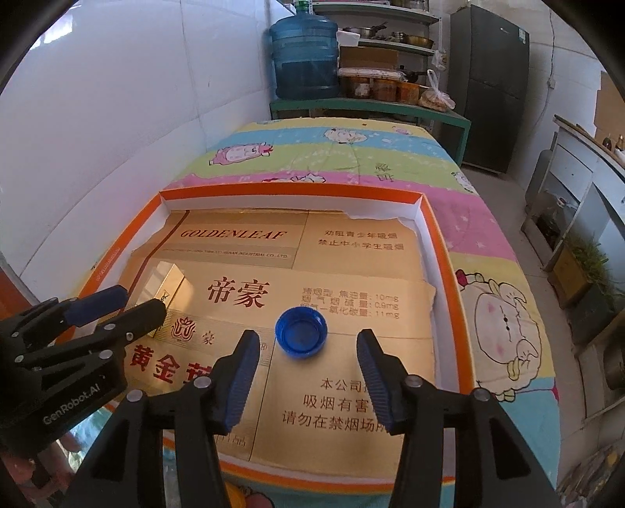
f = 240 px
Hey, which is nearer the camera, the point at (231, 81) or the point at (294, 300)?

Pretty sure it's the point at (294, 300).

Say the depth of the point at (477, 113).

46 inches.

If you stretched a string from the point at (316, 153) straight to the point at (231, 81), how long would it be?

Around 16 inches, point to point.

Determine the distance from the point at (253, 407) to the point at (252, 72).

Just about 35 inches.

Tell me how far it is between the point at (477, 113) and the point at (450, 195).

Somewhere around 71 inches.

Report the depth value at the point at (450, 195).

That's 11 inches.

